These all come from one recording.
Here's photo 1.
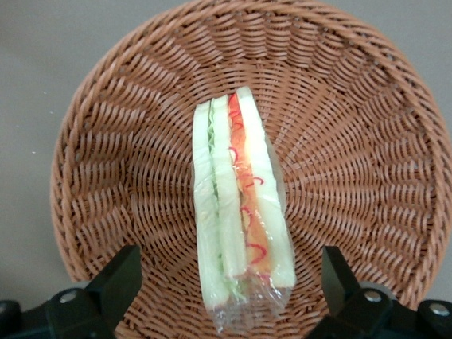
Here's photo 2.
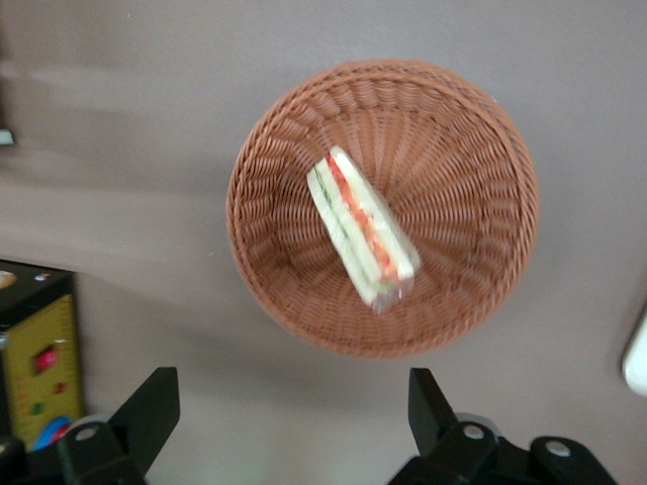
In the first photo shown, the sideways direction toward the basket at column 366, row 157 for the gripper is right.
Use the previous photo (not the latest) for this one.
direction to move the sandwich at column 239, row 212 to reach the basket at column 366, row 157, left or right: right
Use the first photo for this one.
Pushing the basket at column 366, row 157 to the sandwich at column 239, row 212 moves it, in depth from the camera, closer
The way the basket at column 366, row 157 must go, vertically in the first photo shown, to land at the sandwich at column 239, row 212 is down.
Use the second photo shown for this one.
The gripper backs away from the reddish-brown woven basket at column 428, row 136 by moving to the left.
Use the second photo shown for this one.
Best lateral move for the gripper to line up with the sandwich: right.
